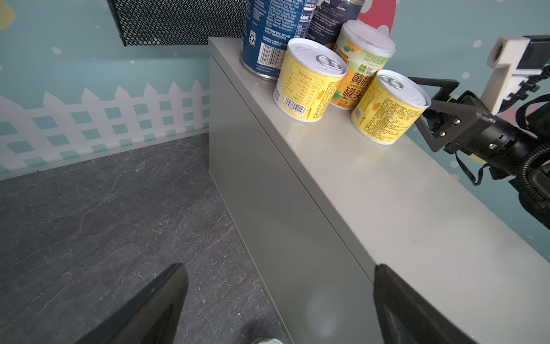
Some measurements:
(1) Can you estimate how wide the yellow can at (314, 69) actually is? Answer in millimetres.
Solution: 67 millimeters
(2) Estimate the real-world distance between the dark blue can at (278, 20) and the yellow can at (314, 69). Answer in millimetres.
Solution: 78 millimeters
